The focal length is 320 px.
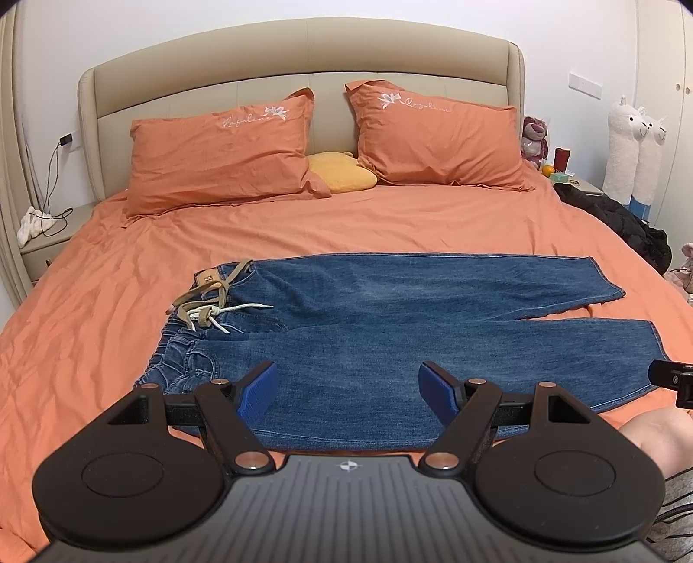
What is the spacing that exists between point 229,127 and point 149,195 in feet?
1.15

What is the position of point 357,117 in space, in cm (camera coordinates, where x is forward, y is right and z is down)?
(110.5, 2.8, -65.3)

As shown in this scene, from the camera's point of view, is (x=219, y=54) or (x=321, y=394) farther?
(x=219, y=54)

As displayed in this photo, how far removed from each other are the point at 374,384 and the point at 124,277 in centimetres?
62.9

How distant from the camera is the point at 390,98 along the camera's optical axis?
1.02 m

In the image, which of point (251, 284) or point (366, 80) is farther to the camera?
point (366, 80)

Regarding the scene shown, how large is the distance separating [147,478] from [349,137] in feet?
4.15

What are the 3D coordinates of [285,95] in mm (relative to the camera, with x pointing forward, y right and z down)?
(1041, -248, -733)

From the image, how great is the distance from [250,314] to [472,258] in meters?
0.49

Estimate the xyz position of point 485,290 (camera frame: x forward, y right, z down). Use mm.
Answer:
(602, 271, 7)

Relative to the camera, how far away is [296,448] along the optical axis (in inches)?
13.78

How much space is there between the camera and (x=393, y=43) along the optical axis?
1.01 meters

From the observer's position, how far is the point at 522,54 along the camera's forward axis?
3.536 ft

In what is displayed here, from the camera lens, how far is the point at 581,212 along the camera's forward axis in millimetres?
936

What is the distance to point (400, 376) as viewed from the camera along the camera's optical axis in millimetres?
445

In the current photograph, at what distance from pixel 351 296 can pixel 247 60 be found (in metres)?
1.06

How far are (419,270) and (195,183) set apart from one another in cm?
74.1

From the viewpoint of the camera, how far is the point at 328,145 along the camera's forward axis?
1150 millimetres

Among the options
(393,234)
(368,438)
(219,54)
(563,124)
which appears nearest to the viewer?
(368,438)

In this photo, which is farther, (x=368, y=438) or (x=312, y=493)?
(x=368, y=438)

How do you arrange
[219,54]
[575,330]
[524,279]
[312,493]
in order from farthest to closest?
[219,54] → [524,279] → [575,330] → [312,493]

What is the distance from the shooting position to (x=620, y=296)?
567 millimetres

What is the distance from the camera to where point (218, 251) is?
0.72 meters
